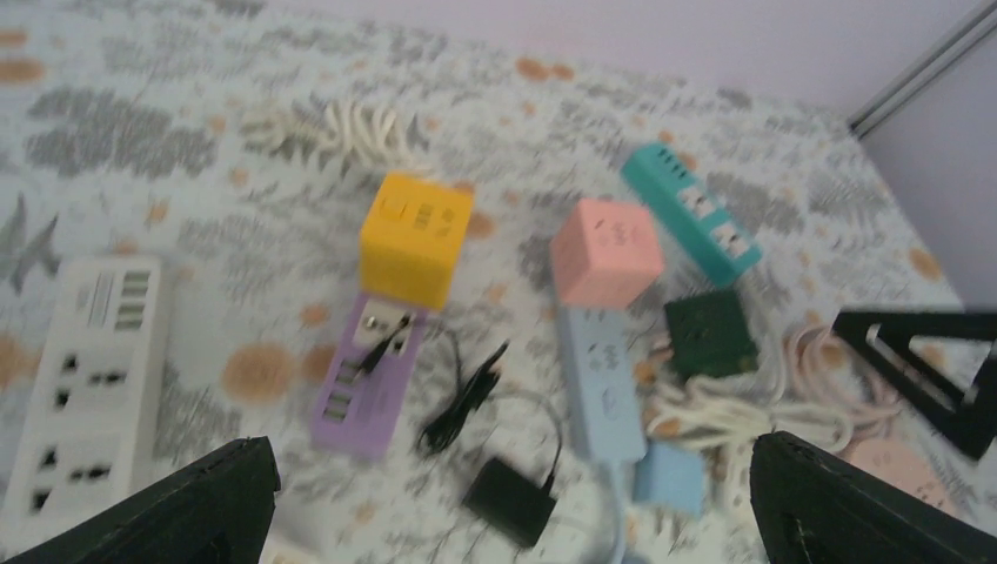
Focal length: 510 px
Query: Which side of the gripper, left or right, faces toward the pink cube socket at column 607, row 261 in the camera image?
Result: right
Query: If the dark green cube plug at column 715, row 347 were moved farther out on its current side of the gripper, which way would it go in the image, left or right?
Result: right
Query: If the gripper moved a little to the right in this view, would it get closer to the pink cube socket at column 607, row 261?
Result: yes
